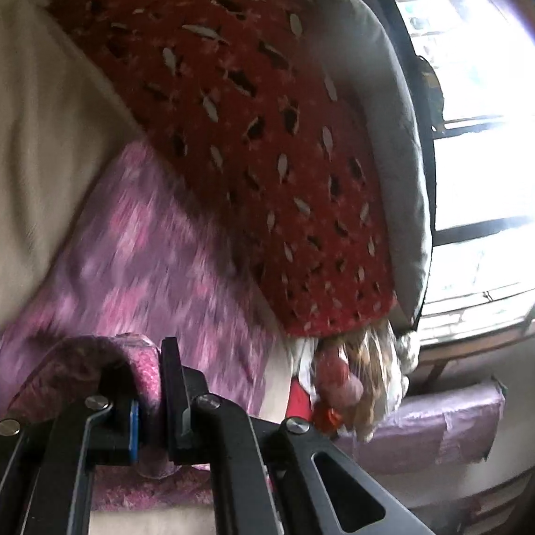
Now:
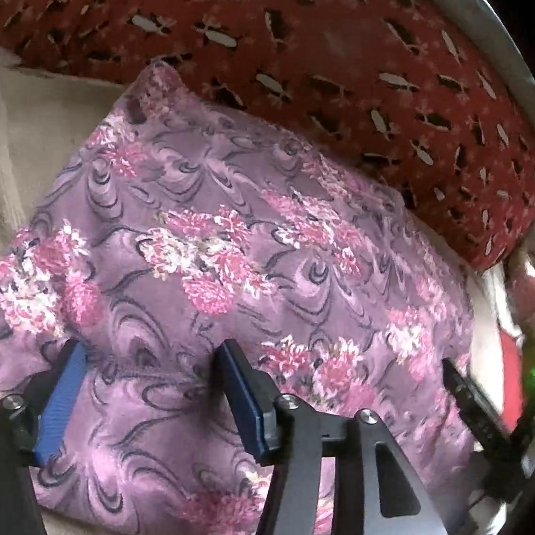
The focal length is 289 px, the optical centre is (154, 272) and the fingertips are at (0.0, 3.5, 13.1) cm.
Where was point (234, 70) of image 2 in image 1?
[199, 131]
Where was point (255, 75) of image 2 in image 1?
[210, 144]
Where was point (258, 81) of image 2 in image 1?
[209, 149]
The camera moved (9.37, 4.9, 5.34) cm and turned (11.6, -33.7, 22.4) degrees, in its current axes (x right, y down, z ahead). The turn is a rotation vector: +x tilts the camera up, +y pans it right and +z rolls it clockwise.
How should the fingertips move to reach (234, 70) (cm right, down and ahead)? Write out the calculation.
Same point in image 1: (199, 131)
Lens distortion: too large to triangulate
Depth ≈ 22.7 cm
Right of the camera ≈ 8.0 cm
Down from the camera ≈ -20.1 cm
From the fingertips = (right, down, depth) − fingertips = (8.0, -20.1, 22.7) − (0.0, 3.5, 13.1) = (8.0, -23.6, 9.6) cm
If I closed now, would that point be between the fingertips? no
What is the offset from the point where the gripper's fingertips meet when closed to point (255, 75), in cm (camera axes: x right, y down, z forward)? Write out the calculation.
Same point in image 1: (210, 144)
Lens distortion: too large to triangulate
Depth ≈ 22.5 cm
Right of the camera ≈ 10.1 cm
Down from the camera ≈ -19.6 cm
From the fingertips = (right, down, depth) − fingertips = (10.1, -19.6, 22.5) − (0.0, 3.5, 13.1) = (10.1, -23.1, 9.4) cm
If I closed now, would that point be between the fingertips? no
